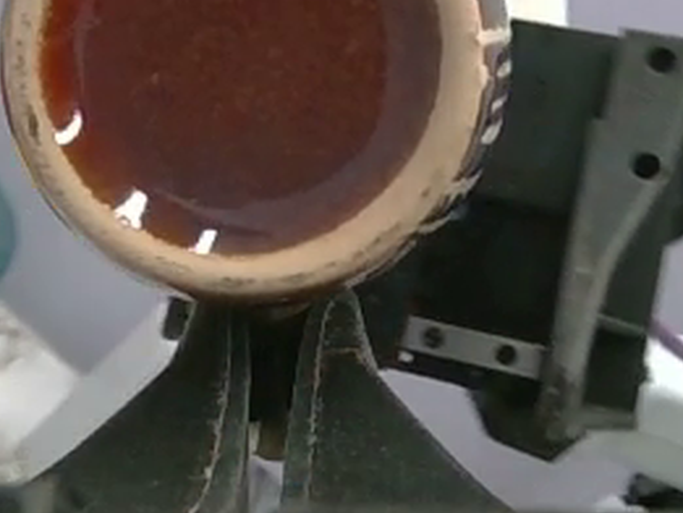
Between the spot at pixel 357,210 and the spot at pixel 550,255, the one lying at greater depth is the spot at pixel 550,255.
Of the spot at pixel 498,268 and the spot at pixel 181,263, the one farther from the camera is the spot at pixel 498,268.
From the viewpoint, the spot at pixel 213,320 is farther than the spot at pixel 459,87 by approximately 26 millimetres.
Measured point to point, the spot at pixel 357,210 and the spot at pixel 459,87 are 16 millimetres apart.
